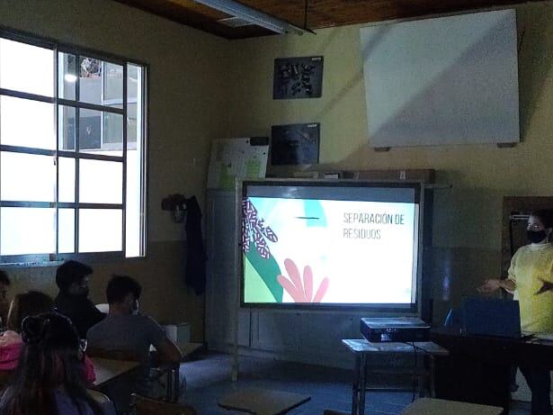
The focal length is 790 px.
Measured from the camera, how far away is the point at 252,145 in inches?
315

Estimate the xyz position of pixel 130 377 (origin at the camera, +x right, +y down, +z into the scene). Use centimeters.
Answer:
(-78, 91, 413)

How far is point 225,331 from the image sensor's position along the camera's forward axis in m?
7.98

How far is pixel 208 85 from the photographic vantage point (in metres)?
8.19

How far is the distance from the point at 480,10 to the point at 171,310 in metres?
3.90

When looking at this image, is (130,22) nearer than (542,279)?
No

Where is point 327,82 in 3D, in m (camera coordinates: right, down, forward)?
(0.49, -1.20, 7.82)

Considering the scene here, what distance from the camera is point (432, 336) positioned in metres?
4.97

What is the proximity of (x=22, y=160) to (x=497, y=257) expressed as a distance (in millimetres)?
4071

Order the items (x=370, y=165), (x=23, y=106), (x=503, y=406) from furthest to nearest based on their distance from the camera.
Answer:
1. (x=370, y=165)
2. (x=23, y=106)
3. (x=503, y=406)

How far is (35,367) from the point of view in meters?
2.34

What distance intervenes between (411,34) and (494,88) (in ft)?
2.85

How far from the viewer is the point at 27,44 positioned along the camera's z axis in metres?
6.26

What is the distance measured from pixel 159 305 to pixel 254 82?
2.51 m

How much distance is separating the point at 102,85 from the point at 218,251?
6.71 ft

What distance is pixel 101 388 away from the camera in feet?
12.4

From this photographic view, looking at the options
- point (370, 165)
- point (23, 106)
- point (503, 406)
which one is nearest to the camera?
point (503, 406)

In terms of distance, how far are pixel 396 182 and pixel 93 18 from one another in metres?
2.94

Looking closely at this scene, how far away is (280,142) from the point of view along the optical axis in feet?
26.4

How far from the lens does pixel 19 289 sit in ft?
19.6

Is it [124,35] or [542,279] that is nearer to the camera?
[542,279]

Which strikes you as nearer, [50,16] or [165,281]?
[50,16]

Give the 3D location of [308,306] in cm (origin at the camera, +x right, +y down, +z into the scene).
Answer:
(28, 87, 692)
